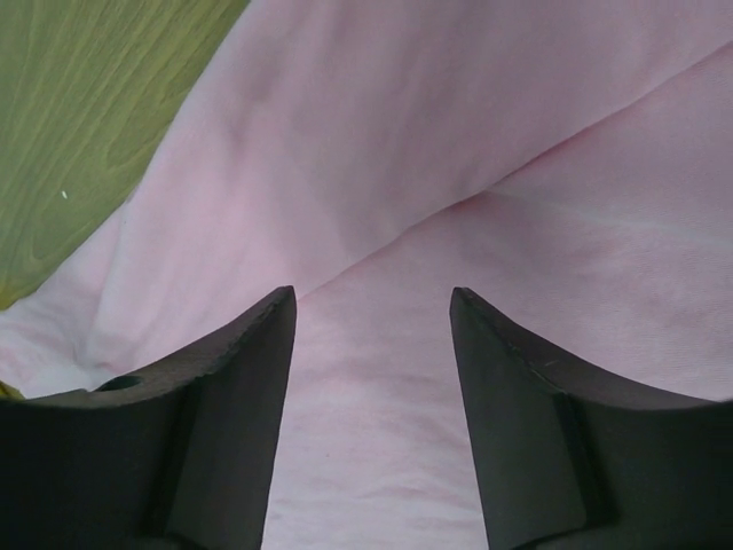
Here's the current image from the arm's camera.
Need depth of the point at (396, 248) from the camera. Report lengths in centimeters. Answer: 19.5 cm
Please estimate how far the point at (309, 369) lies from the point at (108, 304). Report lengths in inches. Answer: 7.4 in
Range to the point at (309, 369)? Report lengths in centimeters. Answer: 24.6 cm
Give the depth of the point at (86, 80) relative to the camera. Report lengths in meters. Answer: 0.246 m
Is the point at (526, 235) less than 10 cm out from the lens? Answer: nope
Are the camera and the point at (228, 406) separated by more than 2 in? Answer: yep
